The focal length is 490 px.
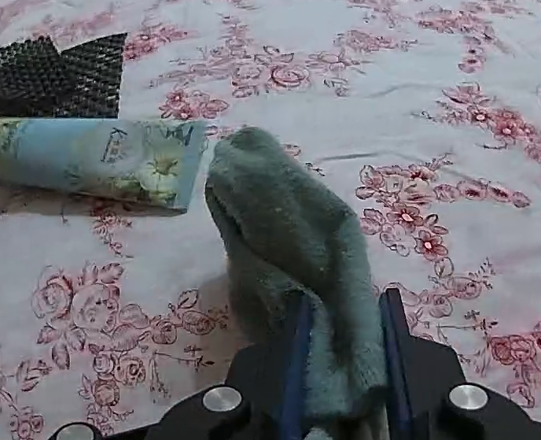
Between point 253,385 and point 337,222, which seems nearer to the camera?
point 253,385

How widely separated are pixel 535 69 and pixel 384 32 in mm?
75

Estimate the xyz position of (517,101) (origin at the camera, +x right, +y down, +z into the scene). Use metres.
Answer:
(0.103, -0.050, 0.180)

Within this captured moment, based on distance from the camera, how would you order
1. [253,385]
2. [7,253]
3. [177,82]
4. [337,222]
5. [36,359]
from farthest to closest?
[177,82] > [7,253] > [36,359] > [337,222] > [253,385]

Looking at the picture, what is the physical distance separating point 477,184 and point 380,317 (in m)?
0.08

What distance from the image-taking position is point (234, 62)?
213mm

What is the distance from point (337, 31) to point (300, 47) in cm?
2.3

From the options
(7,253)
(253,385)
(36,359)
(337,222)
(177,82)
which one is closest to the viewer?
(253,385)

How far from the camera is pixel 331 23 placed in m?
0.23

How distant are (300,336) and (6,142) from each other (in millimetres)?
142

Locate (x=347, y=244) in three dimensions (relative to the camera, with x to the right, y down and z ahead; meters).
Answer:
(0.018, 0.006, 0.110)

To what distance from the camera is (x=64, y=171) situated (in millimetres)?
167

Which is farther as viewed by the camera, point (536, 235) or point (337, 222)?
point (536, 235)

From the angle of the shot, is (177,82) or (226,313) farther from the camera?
(177,82)

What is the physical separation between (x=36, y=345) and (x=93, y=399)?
2.9cm

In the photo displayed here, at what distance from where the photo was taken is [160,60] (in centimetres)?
22.1

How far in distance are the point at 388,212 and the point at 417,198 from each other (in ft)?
0.04

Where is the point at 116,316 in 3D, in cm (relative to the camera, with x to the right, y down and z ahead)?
(-4.8, 3.0, 14.3)

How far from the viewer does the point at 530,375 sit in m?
0.12

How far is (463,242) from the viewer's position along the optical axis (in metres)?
0.14

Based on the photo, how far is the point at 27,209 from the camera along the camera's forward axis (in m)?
0.17

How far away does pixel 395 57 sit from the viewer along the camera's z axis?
0.669ft

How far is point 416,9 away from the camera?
228mm
